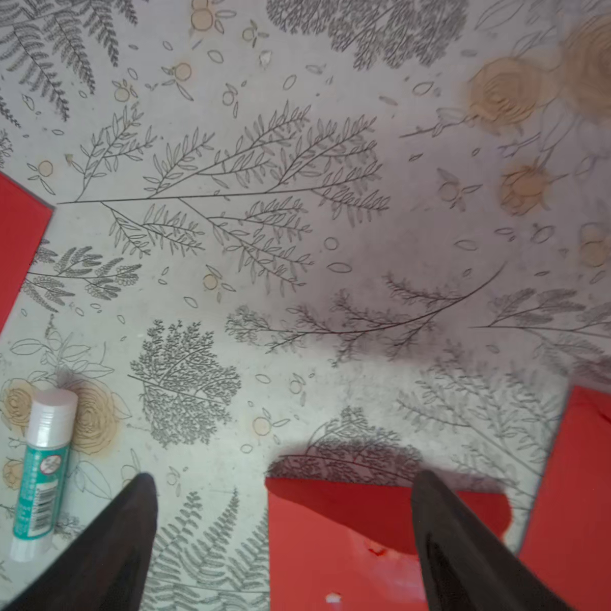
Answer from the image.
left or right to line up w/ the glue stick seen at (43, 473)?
Left

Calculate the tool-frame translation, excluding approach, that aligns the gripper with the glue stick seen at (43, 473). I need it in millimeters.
Left by 125 millimeters; down by 66 millimeters

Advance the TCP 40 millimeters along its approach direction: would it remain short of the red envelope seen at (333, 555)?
No

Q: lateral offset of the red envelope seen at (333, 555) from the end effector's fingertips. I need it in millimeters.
Right by 23 millimeters

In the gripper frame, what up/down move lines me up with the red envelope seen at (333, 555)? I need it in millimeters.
Down by 76 millimeters

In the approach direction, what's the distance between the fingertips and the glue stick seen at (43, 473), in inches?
2.3 inches

